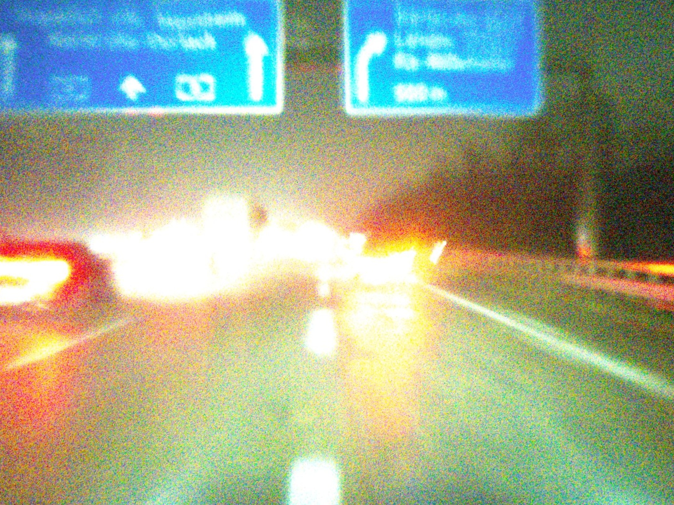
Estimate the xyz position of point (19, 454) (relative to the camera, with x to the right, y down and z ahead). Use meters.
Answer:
(-2.28, 1.39, 5.60)

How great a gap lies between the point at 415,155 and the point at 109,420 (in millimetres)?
18225

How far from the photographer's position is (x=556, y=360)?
10370mm

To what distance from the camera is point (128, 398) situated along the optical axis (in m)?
7.58

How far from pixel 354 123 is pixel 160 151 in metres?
6.06

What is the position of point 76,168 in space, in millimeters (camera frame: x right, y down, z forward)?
(-7998, -2456, 23748)

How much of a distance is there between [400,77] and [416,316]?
7.12 m

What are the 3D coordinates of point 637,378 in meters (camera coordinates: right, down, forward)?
(3.62, 1.44, 9.06)

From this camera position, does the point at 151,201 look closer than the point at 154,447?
No

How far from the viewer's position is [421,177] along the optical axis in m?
23.9

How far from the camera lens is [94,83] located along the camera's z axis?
23417 mm

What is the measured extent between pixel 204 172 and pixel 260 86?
3.07 metres

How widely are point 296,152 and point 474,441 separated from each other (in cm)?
1848

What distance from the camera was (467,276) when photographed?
78.6 ft

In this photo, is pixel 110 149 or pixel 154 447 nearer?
pixel 154 447

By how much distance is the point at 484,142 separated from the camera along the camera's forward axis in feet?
77.9

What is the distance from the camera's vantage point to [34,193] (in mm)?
23655

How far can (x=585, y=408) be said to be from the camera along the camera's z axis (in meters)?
7.30

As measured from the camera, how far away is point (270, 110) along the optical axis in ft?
77.1

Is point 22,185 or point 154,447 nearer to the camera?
point 154,447

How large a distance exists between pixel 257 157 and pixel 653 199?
14.7 metres
